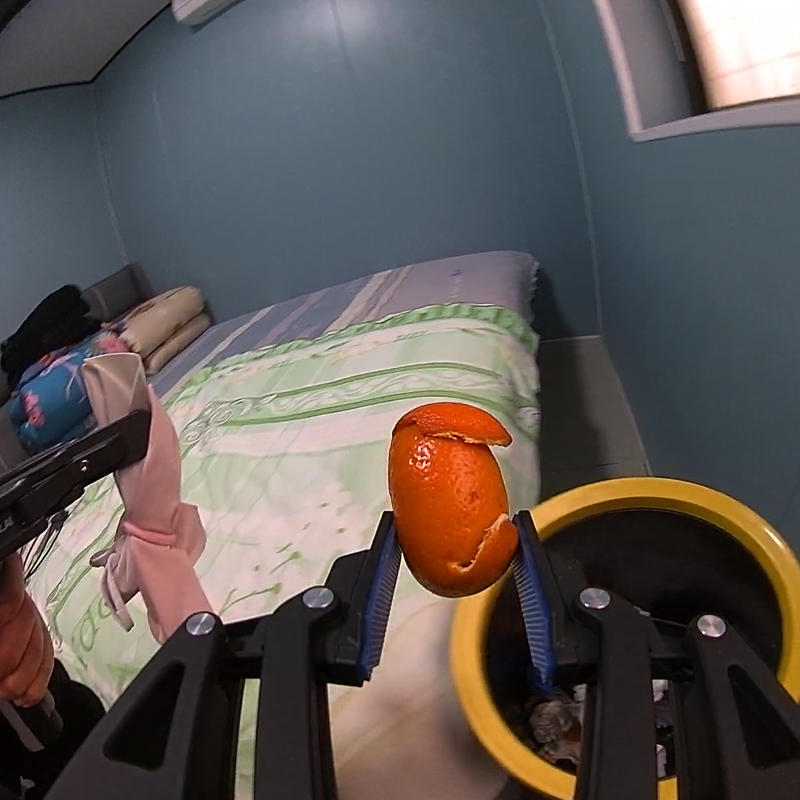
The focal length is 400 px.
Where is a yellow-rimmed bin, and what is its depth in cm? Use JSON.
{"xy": [775, 537], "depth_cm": 23.5}
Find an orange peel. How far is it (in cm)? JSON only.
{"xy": [450, 503], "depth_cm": 10.8}
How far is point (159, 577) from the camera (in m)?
0.123
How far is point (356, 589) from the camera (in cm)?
8.4
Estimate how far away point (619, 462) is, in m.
1.109
